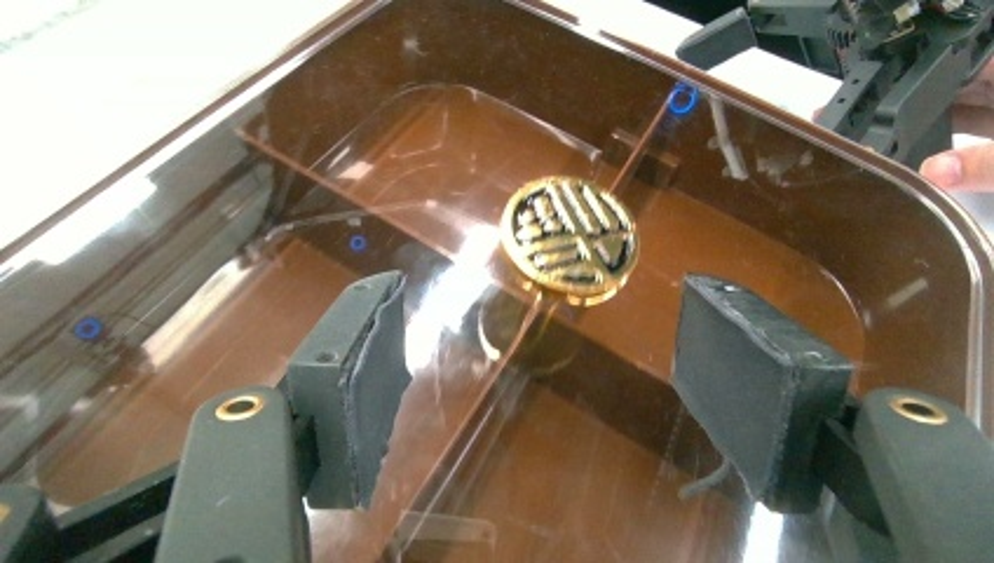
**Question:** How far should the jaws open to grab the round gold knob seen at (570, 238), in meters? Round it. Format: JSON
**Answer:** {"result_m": 0.03}

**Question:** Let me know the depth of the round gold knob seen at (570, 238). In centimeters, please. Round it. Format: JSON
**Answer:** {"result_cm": 12}

